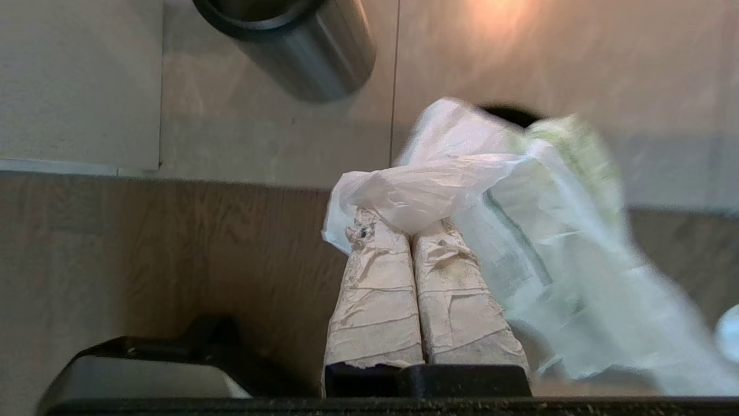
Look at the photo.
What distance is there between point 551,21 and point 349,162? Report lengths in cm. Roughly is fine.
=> around 50cm
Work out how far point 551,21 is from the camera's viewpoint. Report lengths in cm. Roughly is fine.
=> around 76cm
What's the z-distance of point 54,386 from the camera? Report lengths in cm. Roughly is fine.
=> around 62cm
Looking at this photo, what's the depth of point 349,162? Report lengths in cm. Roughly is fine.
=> around 81cm
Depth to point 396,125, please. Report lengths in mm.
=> around 794mm
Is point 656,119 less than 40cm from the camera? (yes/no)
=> no
